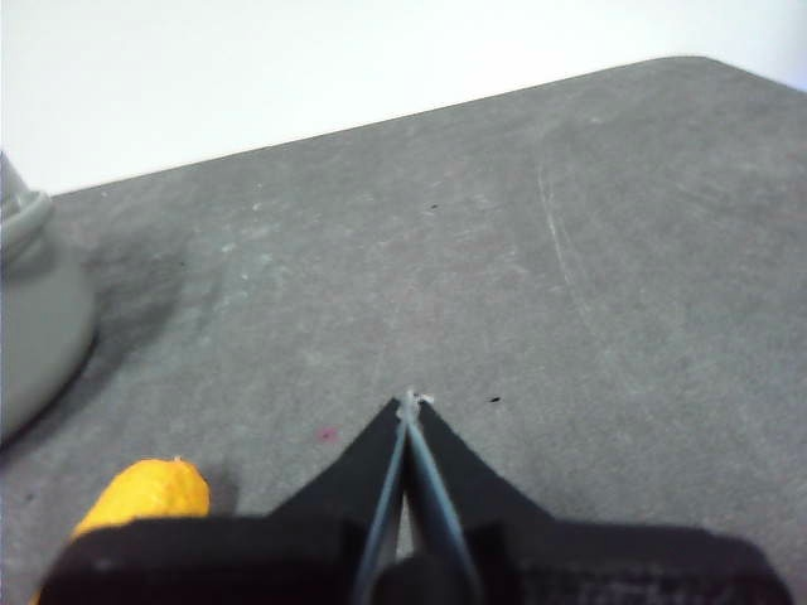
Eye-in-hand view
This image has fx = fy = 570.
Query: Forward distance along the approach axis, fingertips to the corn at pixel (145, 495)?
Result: Around 7.0 cm forward.
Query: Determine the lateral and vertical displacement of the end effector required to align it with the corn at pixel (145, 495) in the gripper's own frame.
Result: It's 10.7 cm left and 8.3 cm down in the gripper's frame.
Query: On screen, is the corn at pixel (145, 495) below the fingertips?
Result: Yes.
